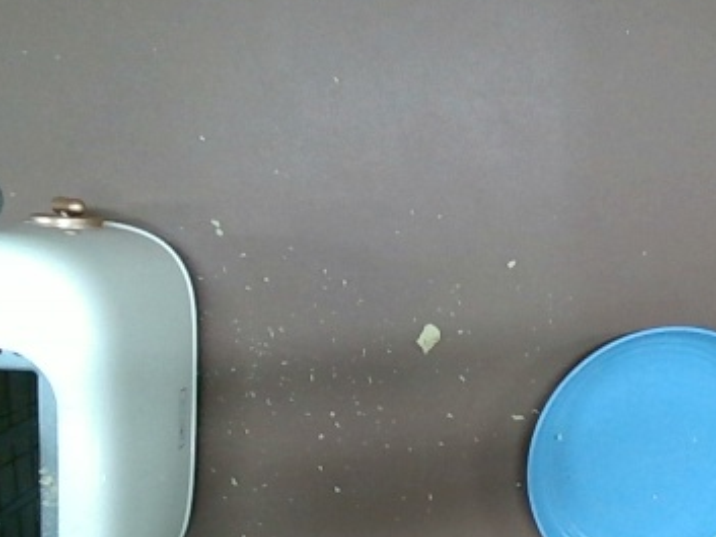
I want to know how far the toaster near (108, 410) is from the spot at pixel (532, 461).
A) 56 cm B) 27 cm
B
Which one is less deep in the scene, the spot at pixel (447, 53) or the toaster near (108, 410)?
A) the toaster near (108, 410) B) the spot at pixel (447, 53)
A
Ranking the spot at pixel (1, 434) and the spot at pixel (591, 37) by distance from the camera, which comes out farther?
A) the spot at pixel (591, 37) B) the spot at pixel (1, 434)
A
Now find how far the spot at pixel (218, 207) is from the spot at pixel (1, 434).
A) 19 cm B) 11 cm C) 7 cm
A
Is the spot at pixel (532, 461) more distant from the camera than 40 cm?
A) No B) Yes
B
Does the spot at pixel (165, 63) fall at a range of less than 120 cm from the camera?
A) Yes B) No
A
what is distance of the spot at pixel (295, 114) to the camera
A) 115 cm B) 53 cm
B
